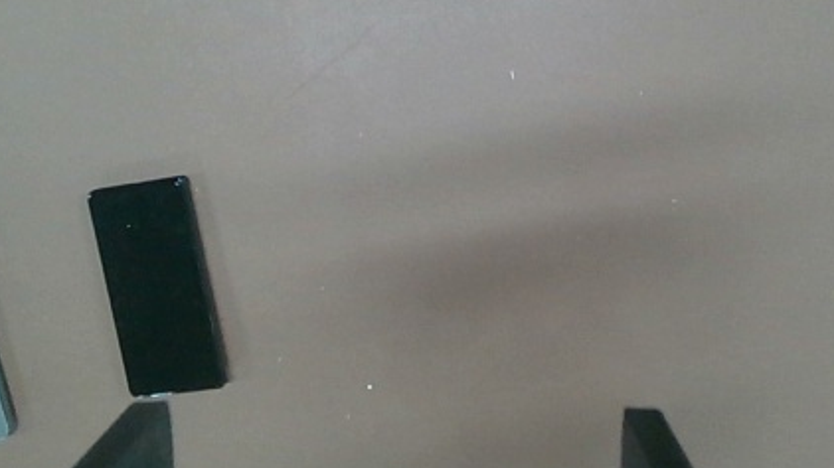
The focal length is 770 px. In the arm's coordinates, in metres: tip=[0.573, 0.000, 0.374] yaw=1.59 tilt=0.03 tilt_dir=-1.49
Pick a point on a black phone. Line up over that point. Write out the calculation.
Black phone: at (145, 222)
Spot straight below the gripper: (449, 169)
Gap right in the picture ~ -0.218 m
Gap up in the picture ~ -0.036 m
Picture right, in the arm's axes = (cos(yaw), sin(yaw)) = (cos(1.59), sin(1.59)) = (-0.019, 1.000)
Picture up, in the arm's axes = (-sin(yaw), cos(yaw)) = (-1.000, -0.019)
Move = gap right * picture right + gap up * picture up = -0.218 * (-0.019, 1.000) + (-0.036) * (-1.000, -0.019) = (0.040, -0.217) m
New position = tip + move = (0.573, 0.000) + (0.040, -0.217) = (0.613, -0.217) m
Length of the move = sqrt(0.040**2 + (-0.217)**2) = 0.221 m
Already lined up (within 0.02 m)? 0.221 >= 0.02, so no
